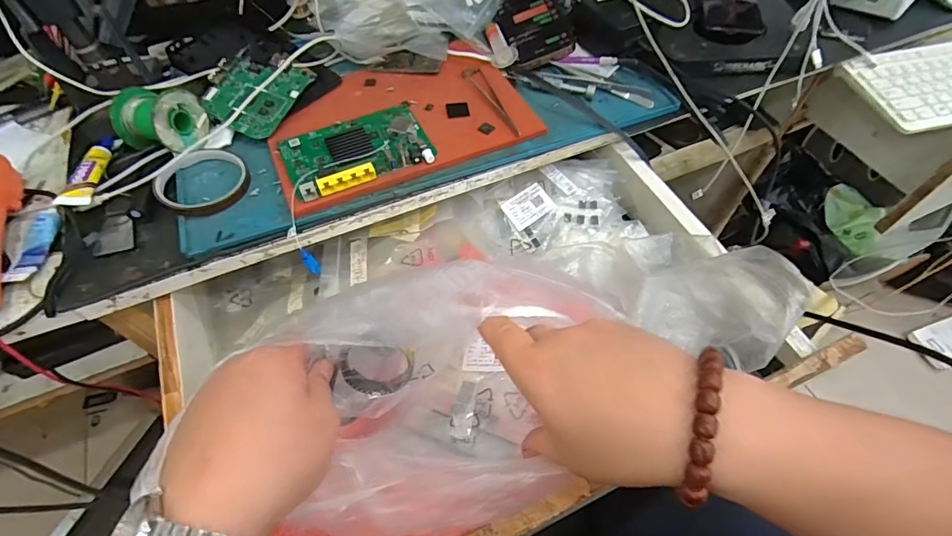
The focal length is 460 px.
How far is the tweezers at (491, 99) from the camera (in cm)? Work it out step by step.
Opposite edges: (464, 71), (520, 135)
Physical size across the view ≈ 9.6 cm
Apparent size = sqrt((520 - 464)^2 + (135 - 71)^2) = 85 px
Depth = focal length * physical size / apparent size = 460 * 9.6 / 85 = 52.0 cm
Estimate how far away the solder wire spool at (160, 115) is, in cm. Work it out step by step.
Opposite edges: (109, 119), (210, 122)
Physical size across the view ≈ 10.6 cm
Apparent size = sqrt((210 - 109)^2 + (122 - 119)^2) = 101 px
Depth = focal length * physical size / apparent size = 460 * 10.6 / 101 = 48.3 cm
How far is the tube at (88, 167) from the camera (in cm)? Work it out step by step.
Opposite edges: (113, 137), (69, 206)
Physical size across the view ≈ 8.2 cm
Apparent size = sqrt((113 - 69)^2 + (206 - 137)^2) = 82 px
Depth = focal length * physical size / apparent size = 460 * 8.2 / 82 = 46.0 cm
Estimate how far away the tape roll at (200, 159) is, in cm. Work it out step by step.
Opposite edges: (152, 182), (249, 182)
Physical size across the view ≈ 9.6 cm
Apparent size = 249 - 152 = 97 px
Depth = focal length * physical size / apparent size = 460 * 9.6 / 97 = 45.5 cm
